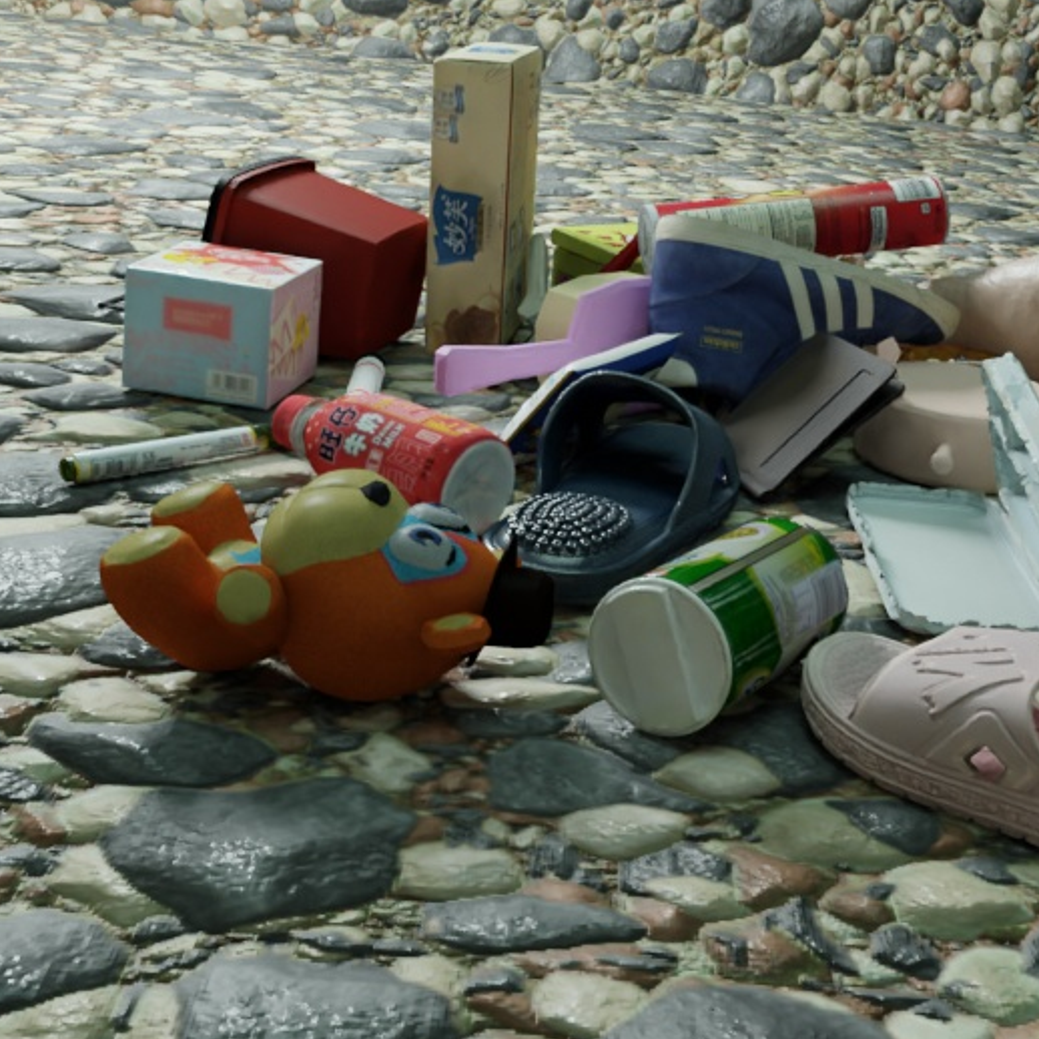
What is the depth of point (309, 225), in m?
1.196
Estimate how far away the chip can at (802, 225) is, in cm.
128.6
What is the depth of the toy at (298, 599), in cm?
76.0
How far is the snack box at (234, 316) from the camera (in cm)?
113.9
